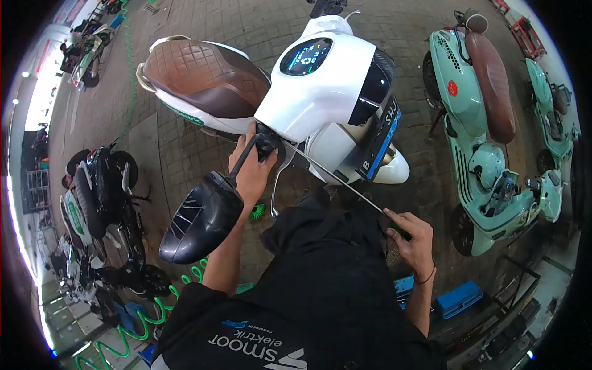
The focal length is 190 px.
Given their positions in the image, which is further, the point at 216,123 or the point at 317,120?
the point at 216,123

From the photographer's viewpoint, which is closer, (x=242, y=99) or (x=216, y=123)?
(x=242, y=99)

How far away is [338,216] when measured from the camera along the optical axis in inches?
16.74

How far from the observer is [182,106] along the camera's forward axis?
2.560 ft

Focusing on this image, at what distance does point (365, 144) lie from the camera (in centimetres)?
52.4

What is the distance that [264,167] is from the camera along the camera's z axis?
0.362 m

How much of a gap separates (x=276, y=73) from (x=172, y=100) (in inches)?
28.41

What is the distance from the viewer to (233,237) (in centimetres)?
33.2

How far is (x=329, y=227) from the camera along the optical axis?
1.367ft

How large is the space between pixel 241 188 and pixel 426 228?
370 millimetres

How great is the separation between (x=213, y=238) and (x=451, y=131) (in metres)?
1.342

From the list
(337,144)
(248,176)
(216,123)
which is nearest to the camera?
(248,176)

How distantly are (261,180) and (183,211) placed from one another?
0.200 m

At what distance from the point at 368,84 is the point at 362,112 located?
0.174 feet

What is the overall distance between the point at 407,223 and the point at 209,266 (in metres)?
0.408

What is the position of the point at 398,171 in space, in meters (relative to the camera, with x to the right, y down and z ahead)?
(0.494, -0.055, 0.812)

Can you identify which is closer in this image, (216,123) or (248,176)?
(248,176)

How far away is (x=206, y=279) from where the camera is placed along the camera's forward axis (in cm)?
32.6

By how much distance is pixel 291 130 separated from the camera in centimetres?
35.5

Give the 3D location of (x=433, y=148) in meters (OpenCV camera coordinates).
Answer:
(1.082, -0.273, 1.181)

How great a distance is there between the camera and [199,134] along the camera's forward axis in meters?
1.512

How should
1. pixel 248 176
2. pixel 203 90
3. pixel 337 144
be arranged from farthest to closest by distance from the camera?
pixel 203 90 > pixel 337 144 > pixel 248 176

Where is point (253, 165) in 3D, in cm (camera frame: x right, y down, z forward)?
(-7.4, -3.3, 33.6)
